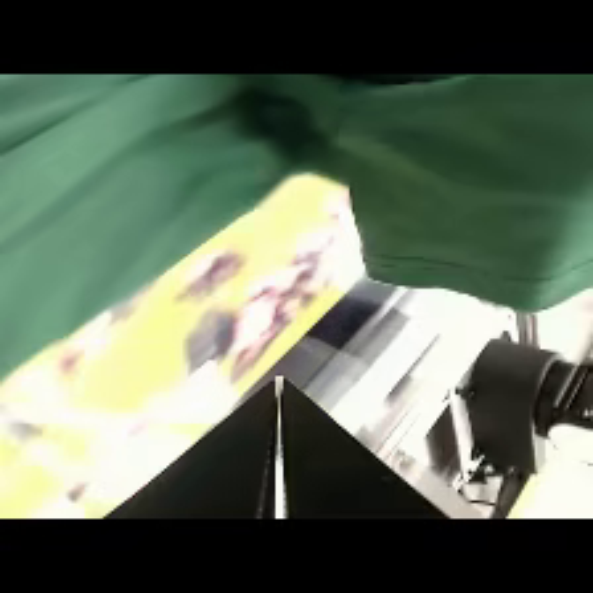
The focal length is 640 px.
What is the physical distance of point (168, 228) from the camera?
14.20 inches

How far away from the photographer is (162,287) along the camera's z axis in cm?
36.8

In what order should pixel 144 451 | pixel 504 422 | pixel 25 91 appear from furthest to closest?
pixel 504 422, pixel 144 451, pixel 25 91

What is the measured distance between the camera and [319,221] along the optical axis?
459mm

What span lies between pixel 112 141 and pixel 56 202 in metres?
0.04

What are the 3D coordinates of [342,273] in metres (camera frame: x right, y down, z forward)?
(0.052, -0.026, 0.500)

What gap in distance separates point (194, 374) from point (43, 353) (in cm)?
10.7

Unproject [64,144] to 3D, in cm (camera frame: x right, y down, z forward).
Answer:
(-9.9, -7.6, 29.8)

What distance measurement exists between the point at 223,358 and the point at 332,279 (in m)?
0.12

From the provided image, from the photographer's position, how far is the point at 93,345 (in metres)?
0.34

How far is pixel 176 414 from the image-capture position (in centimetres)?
40.1

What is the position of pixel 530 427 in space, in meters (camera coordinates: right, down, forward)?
(0.256, 0.122, 0.640)

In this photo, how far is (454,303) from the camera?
2.138 ft

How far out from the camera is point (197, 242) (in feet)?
1.24

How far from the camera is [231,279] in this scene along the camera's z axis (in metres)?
0.41

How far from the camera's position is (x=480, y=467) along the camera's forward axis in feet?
2.43

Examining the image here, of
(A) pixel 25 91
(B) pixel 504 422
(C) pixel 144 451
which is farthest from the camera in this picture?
(B) pixel 504 422

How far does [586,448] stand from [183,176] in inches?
18.79

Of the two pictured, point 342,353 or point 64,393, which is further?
point 342,353

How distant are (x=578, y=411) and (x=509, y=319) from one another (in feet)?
0.48

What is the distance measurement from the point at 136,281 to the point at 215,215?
2.61 inches

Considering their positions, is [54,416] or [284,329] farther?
[284,329]

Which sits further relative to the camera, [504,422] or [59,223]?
[504,422]
